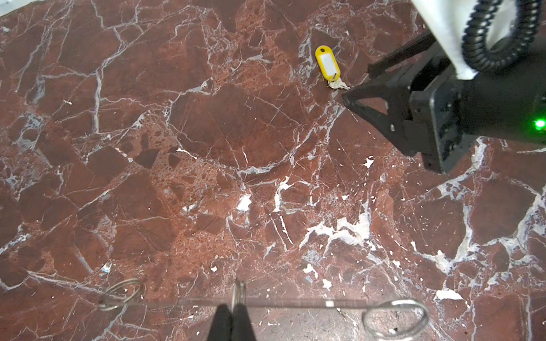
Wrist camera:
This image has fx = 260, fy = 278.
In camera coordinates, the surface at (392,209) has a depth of three hundred thirty-four millimetres.
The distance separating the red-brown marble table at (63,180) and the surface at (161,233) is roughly one hundred thirty-eight millimetres.
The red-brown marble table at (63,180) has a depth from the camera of two hundred eighty-four millimetres.
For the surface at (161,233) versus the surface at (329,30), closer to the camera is the surface at (161,233).
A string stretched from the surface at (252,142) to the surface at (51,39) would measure three hundred five millimetres.
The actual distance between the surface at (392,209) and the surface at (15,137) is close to four hundred seventy-two millimetres.
